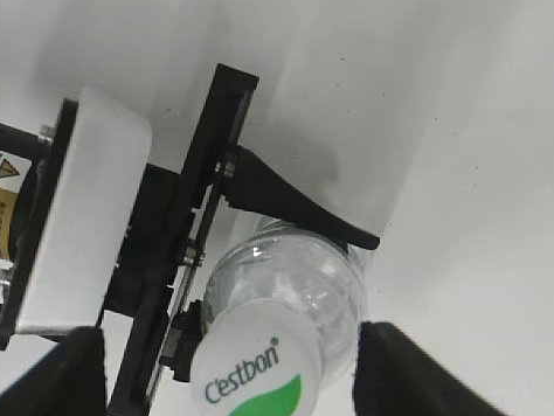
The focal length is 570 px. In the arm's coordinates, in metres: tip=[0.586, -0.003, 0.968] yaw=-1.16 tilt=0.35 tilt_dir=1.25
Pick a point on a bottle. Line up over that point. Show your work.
Bottle: pixel (283, 313)
Going straight down, the gripper lands at: (249, 337)
Offset right in the picture: about 0.007 m
Offset up in the picture: about 0.004 m
Picture right, in the arm's axes = (cos(yaw), sin(yaw)) = (cos(-1.16), sin(-1.16)) = (0.399, -0.917)
Picture up, in the arm's axes = (-sin(yaw), cos(yaw)) = (0.917, 0.399)
Move = offset right * picture right + offset up * picture up = 0.007 * (0.399, -0.917) + 0.004 * (0.917, 0.399) = (0.006, -0.005) m
New position = tip + move = (0.586, -0.003) + (0.006, -0.005) = (0.592, -0.008) m
Distance to move = sqrt(0.006^2 + (-0.005)^2) = 0.008 m
Lined up to begin with (within 0.02 m)? 0.008 < 0.02, so yes
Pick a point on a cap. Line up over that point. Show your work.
Cap: pixel (256, 369)
Going straight down, the gripper lands at: (249, 337)
Offset right in the picture: about 0.002 m
Offset up in the picture: about -0.007 m
Picture right, in the arm's axes = (cos(yaw), sin(yaw)) = (cos(-1.16), sin(-1.16)) = (0.399, -0.917)
Picture up, in the arm's axes = (-sin(yaw), cos(yaw)) = (0.917, 0.399)
Move = offset right * picture right + offset up * picture up = 0.002 * (0.399, -0.917) + (-0.007) * (0.917, 0.399) = (-0.006, -0.005) m
New position = tip + move = (0.586, -0.003) + (-0.006, -0.005) = (0.580, -0.008) m
Distance to move = sqrt((-0.006)^2 + (-0.005)^2) = 0.008 m
Lined up to begin with (within 0.02 m)? 0.008 < 0.02, so yes
